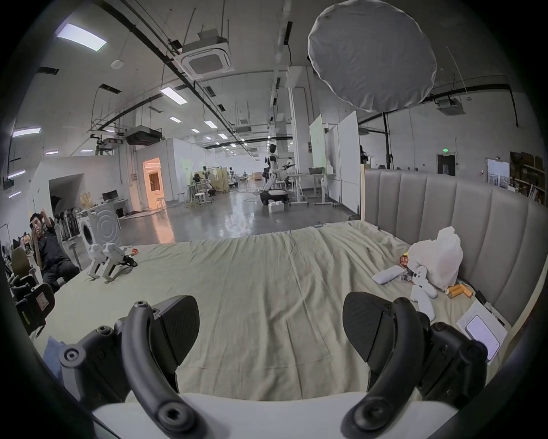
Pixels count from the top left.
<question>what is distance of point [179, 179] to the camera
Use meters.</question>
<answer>Around 6.03 m.</answer>
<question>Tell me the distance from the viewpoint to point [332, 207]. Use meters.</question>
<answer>Around 3.42 m.</answer>
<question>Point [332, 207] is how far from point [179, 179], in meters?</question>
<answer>Around 6.08 m.</answer>
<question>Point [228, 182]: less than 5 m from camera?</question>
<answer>No.</answer>
